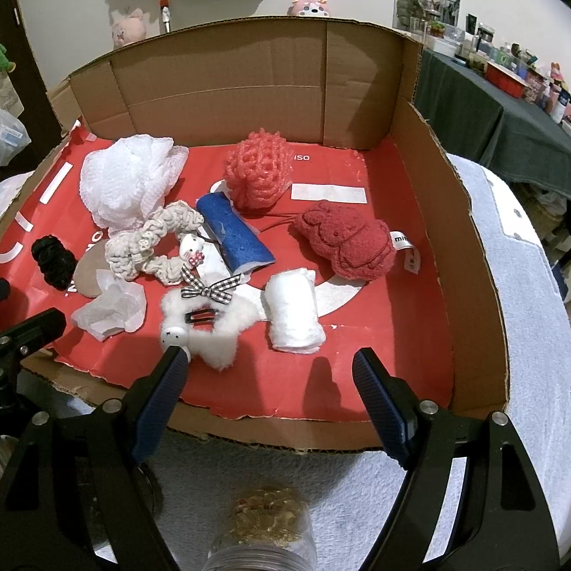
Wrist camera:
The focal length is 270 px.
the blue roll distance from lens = 17.0 cm
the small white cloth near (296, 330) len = 4.7 cm
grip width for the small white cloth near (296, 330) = 2.7 cm
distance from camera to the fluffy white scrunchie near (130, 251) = 15.6 cm
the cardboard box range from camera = 20.8 cm
